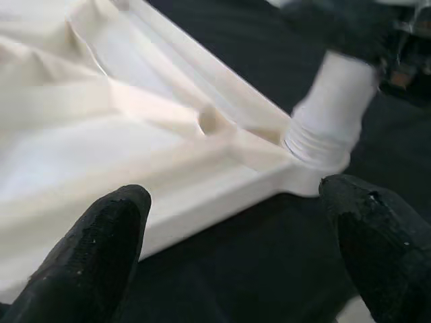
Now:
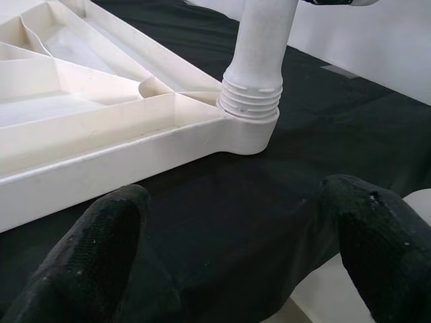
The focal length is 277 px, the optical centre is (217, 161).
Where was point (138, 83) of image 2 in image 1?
[197, 113]
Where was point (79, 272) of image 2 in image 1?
on the gripper
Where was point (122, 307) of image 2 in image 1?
on the gripper
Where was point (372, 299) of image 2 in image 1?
on the gripper
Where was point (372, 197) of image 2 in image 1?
on the gripper
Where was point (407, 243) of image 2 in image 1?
on the gripper
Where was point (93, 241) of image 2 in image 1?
on the gripper
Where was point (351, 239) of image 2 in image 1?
on the gripper
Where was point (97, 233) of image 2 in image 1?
on the gripper
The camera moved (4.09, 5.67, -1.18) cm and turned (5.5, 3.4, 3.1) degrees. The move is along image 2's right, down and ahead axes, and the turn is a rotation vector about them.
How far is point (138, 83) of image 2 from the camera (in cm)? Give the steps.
In image 1: (197, 113)
Lens distortion: small
Without the rotation = (197, 113) rotated by (-5.5, -3.4, -3.1) degrees = (179, 141)
Disparity in y = 141 − 83 = 58 px
Pixels from centre = 141 − 161 = -20 px
Depth = (focal length × move down − pixels from centre × move ahead) / disparity = (277 × 5.67 − (-20) × (-1.18)) / 58 = (1570.59 − 23.6) / 58 = 1546.99 / 58 = 26.7 cm
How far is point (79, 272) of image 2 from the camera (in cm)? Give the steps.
In image 1: it moves with the camera, so can't triangulate
Estimated depth ≈ 6.0 cm
